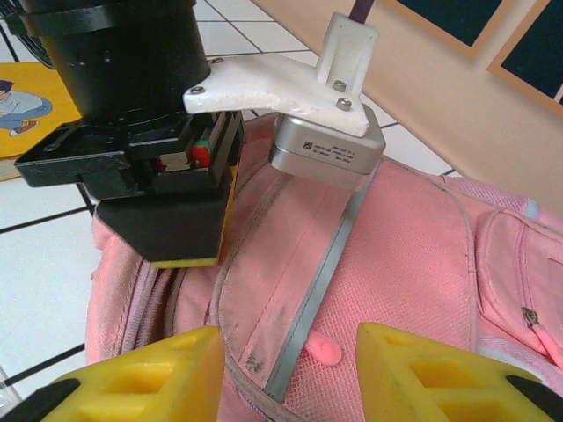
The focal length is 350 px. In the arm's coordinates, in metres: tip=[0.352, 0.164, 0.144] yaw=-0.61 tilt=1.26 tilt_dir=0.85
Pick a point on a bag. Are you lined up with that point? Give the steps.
Bag: pixel (450, 261)
Where the gripper would land if lowered straight down: (233, 418)
Offset right in the picture ≈ 0.141 m
Offset up in the picture ≈ 0.104 m
Picture right, in the arm's axes = (cos(yaw), sin(yaw)) = (cos(-0.61), sin(-0.61)) = (0.820, -0.573)
Picture up, in the arm's axes = (-sin(yaw), cos(yaw)) = (0.573, 0.820)
Move = offset right · picture right + offset up · picture up = 0.141 · (0.820, -0.573) + 0.104 · (0.573, 0.820) = (0.175, 0.004) m
New position = tip + move = (0.352, 0.164) + (0.175, 0.004) = (0.527, 0.168) m
Length of the move = √(0.175² + 0.004²) = 0.175 m
Lined up (within 0.02 m)? 0.175 ≥ 0.02, so no
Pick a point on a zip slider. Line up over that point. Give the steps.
Zip slider: pixel (530, 316)
Where the gripper would land if lowered straight down: (233, 418)
Offset right in the picture ≈ 0.192 m
Offset up in the picture ≈ 0.072 m
Picture right, in the arm's axes = (cos(yaw), sin(yaw)) = (cos(-0.61), sin(-0.61)) = (0.820, -0.573)
Picture up, in the arm's axes = (-sin(yaw), cos(yaw)) = (0.573, 0.820)
Move = offset right · picture right + offset up · picture up = 0.192 · (0.820, -0.573) + 0.072 · (0.573, 0.820) = (0.199, -0.051) m
New position = tip + move = (0.352, 0.164) + (0.199, -0.051) = (0.551, 0.113) m
Length of the move = √(0.199² + (-0.051)²) = 0.205 m
Lined up before the move (within 0.02 m)? 0.205 ≥ 0.02, so no
